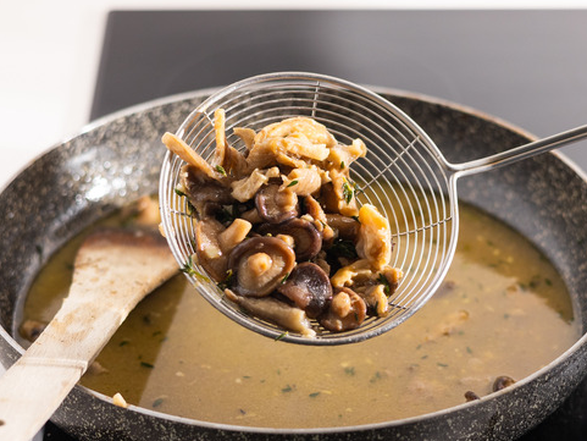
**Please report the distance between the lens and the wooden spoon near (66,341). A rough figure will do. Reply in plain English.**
The wooden spoon near (66,341) lies at roughly 61 centimeters from the camera.

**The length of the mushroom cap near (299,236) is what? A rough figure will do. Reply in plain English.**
In real life, the mushroom cap near (299,236) is about 3 centimeters long.

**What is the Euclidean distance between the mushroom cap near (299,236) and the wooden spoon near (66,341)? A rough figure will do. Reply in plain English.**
The mushroom cap near (299,236) and the wooden spoon near (66,341) sit about 11 centimeters from each other.

